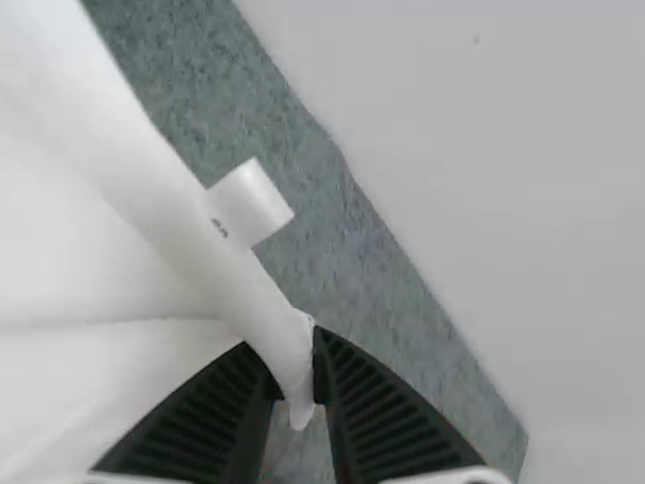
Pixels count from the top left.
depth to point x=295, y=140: 35.1 cm
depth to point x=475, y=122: 34.5 cm
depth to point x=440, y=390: 43.7 cm
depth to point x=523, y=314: 42.9 cm
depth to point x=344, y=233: 37.3 cm
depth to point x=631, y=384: 41.4 cm
